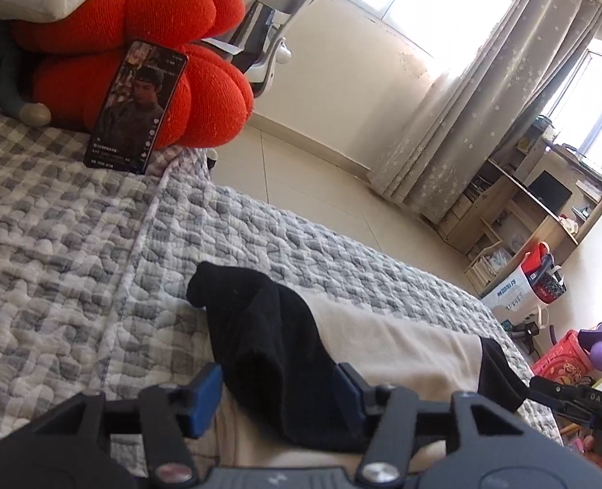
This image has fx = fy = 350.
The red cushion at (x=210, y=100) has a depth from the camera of 43cm.
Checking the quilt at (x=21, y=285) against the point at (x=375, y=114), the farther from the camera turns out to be the point at (x=375, y=114).
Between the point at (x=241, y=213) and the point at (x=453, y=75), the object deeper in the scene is the point at (x=453, y=75).
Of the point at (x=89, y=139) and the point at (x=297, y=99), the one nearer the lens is the point at (x=89, y=139).
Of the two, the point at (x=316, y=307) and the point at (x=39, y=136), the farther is the point at (x=39, y=136).
